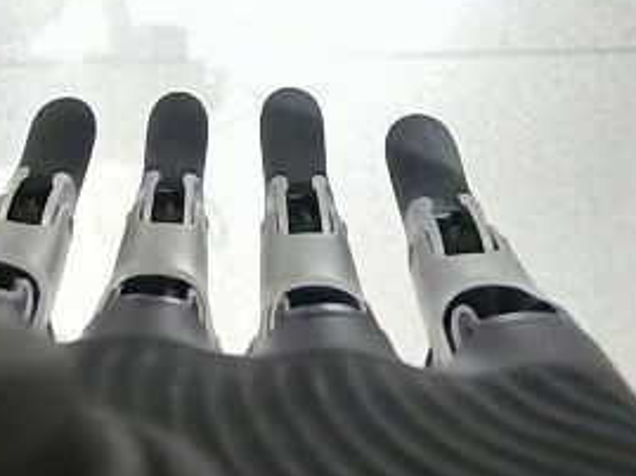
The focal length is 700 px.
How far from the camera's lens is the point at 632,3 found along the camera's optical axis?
54.7 centimetres

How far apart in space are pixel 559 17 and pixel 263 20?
21.7cm

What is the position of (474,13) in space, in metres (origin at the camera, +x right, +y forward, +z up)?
(0.116, 0.545, 0.170)

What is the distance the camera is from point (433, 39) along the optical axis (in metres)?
0.552

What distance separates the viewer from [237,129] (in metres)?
0.576

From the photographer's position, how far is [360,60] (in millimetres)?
556

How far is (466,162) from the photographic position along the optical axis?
603 millimetres

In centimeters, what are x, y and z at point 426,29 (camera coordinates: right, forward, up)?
(8.3, 54.8, 16.0)

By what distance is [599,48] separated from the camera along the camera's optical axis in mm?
563

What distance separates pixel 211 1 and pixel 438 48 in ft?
0.586

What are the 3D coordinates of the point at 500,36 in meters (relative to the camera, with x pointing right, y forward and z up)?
(0.136, 0.554, 0.154)

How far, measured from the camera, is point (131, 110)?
561 millimetres

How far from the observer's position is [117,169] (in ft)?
1.924

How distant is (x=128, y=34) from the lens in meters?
0.530
